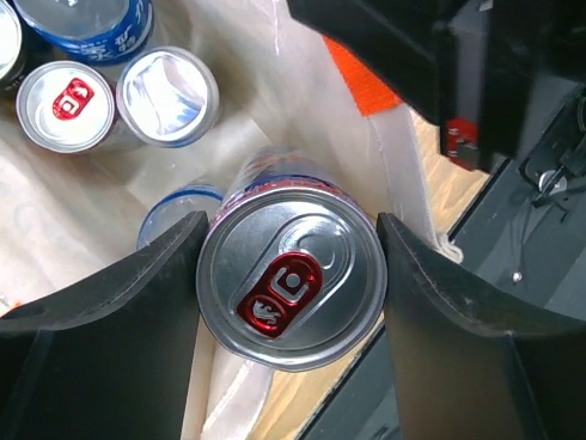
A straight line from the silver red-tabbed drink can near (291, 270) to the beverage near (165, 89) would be 16.8 cm long.
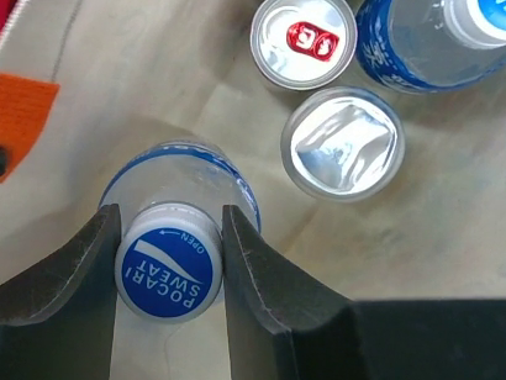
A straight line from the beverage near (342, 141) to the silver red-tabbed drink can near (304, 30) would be 5.8 cm long.
